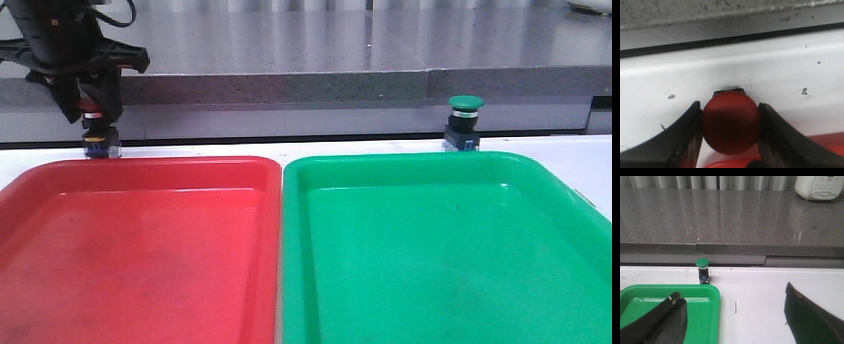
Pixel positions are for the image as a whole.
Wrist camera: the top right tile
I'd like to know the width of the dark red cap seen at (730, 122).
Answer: 3.5 cm.
